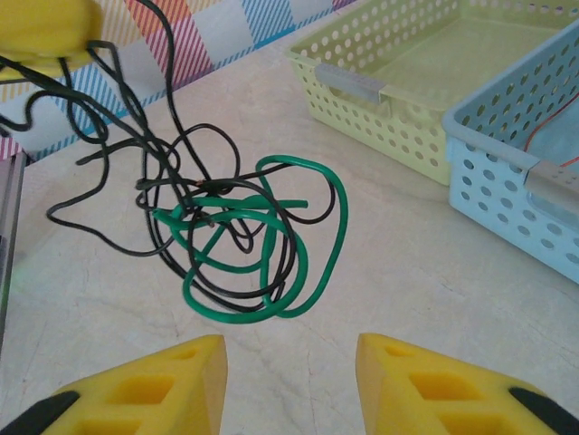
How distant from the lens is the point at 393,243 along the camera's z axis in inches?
10.74

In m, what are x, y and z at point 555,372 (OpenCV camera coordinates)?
(0.146, 0.083, 0.191)

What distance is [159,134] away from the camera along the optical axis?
19.32 inches

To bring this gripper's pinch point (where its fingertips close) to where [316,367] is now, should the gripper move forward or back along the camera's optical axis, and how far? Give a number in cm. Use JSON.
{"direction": "forward", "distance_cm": 13.4}

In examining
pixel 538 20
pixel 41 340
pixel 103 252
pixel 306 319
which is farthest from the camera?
pixel 538 20

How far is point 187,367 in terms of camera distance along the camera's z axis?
73mm

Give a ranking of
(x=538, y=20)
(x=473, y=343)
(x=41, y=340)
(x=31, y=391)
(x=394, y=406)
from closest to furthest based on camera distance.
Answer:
(x=394, y=406) → (x=473, y=343) → (x=31, y=391) → (x=41, y=340) → (x=538, y=20)

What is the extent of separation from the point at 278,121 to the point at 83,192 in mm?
260

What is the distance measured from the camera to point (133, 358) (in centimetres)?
26.7

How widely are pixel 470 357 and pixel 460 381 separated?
165mm

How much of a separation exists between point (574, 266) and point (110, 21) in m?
0.634

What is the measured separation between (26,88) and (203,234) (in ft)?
1.405

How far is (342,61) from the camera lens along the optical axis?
405 mm

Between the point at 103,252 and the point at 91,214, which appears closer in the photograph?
the point at 103,252

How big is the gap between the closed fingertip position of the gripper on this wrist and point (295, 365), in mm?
152

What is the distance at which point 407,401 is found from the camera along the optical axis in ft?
0.198

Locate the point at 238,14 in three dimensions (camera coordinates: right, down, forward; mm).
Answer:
(-81, -354, 611)

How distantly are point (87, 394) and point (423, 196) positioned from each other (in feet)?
0.921

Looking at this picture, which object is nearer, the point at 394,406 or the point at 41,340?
the point at 394,406

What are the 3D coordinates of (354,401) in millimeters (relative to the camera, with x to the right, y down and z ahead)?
(41, 108, 208)

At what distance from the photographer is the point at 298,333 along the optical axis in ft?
0.805

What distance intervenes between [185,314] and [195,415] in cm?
22.6

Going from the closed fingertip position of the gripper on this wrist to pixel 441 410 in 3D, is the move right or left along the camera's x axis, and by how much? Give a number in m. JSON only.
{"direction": "right", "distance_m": 0.024}

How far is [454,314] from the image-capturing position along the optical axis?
22.5 cm

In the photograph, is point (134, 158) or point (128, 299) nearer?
point (128, 299)

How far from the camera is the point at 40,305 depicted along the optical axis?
331mm

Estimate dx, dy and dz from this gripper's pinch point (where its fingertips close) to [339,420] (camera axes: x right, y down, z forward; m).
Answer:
(0.030, 0.081, 0.111)
